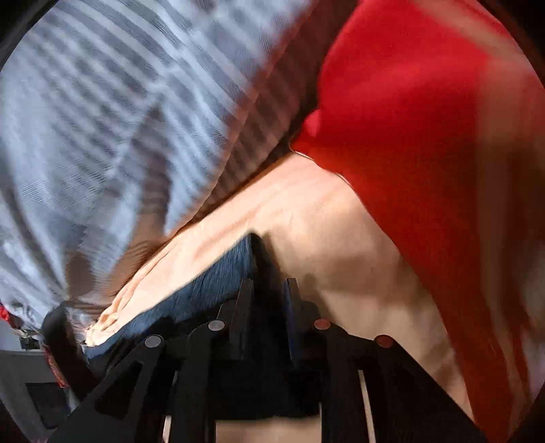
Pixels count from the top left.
Between the spot at 236,321 and the spot at 374,395, the greater distance from the camera belongs to the spot at 236,321.
The spot at 215,371 is at a depth of 0.060 m.
The depth of the spot at 366,350 is 0.067 m.
The spot at 243,328 and the spot at 366,350 sit about 0.051 m from each other.
The distance from the spot at 139,351 to the spot at 229,326 is 0.040 m.
Straight-line distance, the spot at 236,321 to the spot at 215,371: 0.026 m.
